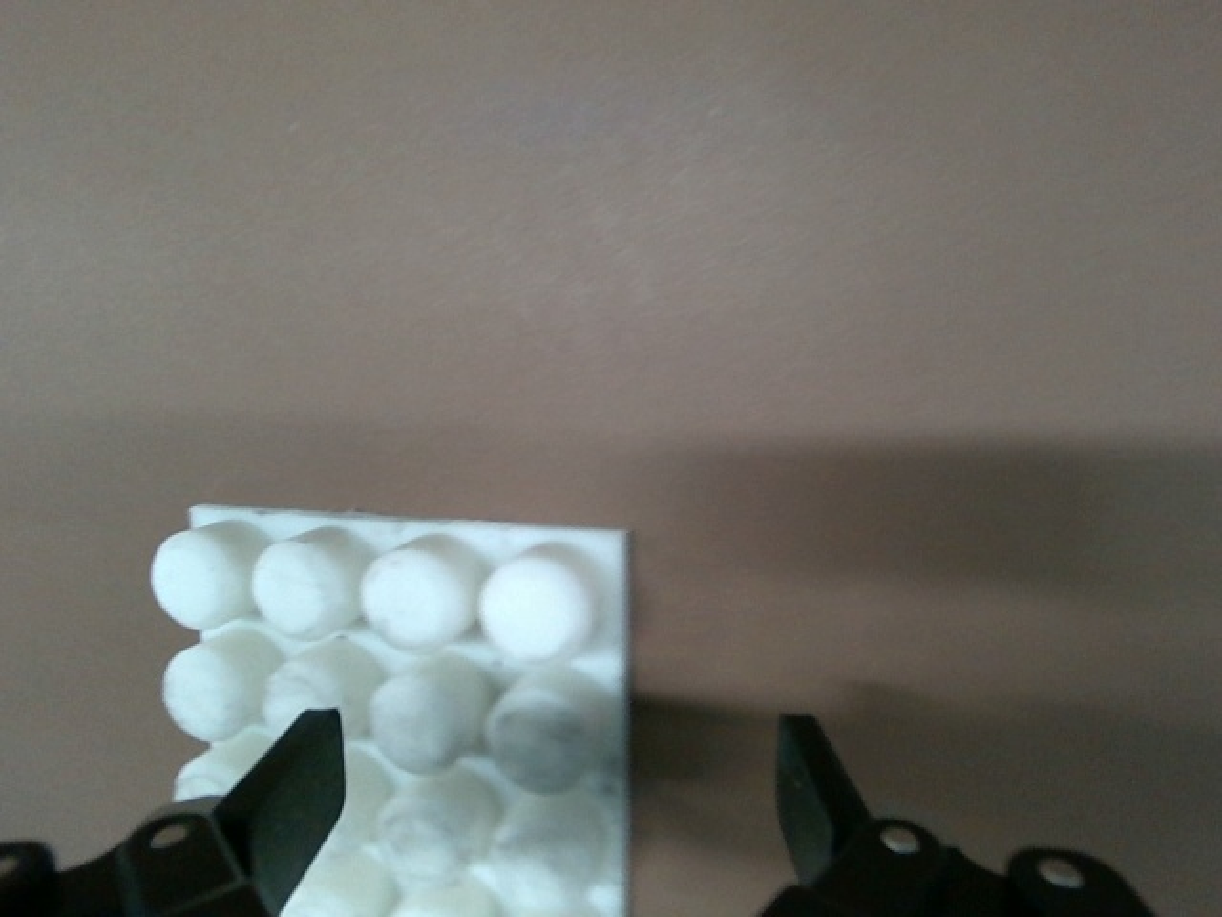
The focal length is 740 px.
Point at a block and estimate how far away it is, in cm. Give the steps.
Location: (464, 644)
Edge pixels: (168, 711), (627, 711)
Apparent size = 627 - 168 = 459 px
Real size: about 11.7 cm
Depth = focal length * real size / apparent size = 740 * 11.7 / 459 = 18.9 cm
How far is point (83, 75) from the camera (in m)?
0.20
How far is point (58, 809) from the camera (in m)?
0.24
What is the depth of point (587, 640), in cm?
17.4
